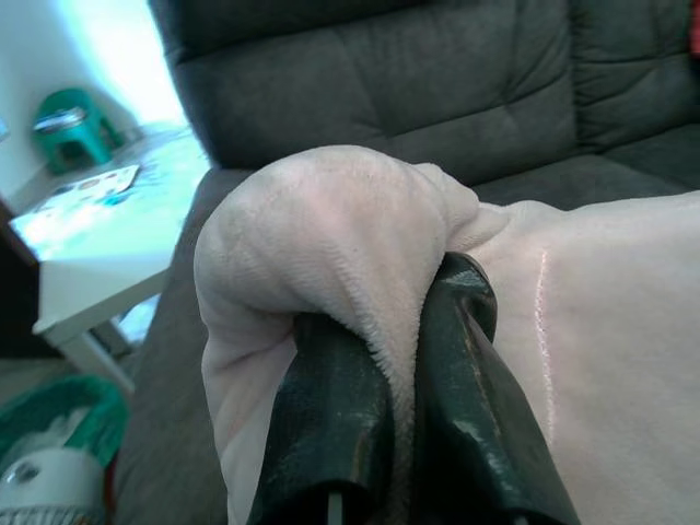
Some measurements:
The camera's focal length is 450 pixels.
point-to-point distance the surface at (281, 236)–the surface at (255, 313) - 0.03 metres.
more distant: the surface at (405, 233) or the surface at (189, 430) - The surface at (189, 430).
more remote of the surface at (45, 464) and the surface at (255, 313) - The surface at (45, 464).
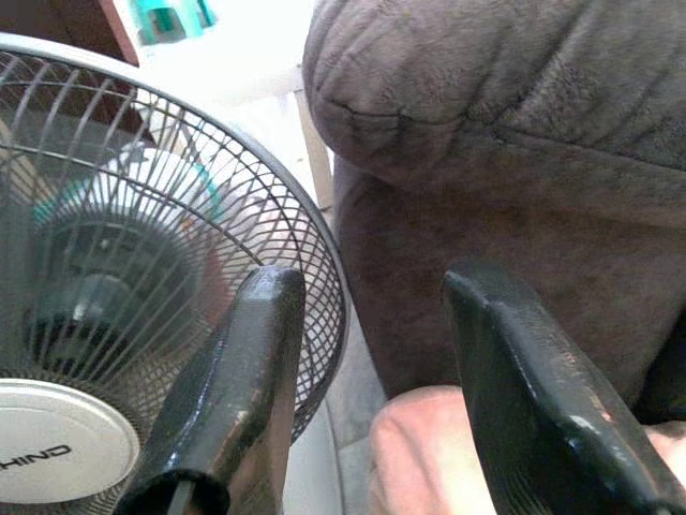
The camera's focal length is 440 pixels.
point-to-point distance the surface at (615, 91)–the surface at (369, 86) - 0.08 metres.
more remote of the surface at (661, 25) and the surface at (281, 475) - The surface at (661, 25).
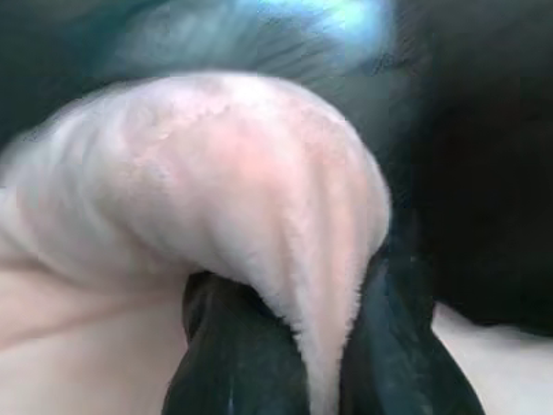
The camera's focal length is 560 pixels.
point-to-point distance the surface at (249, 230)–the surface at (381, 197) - 0.02 metres.
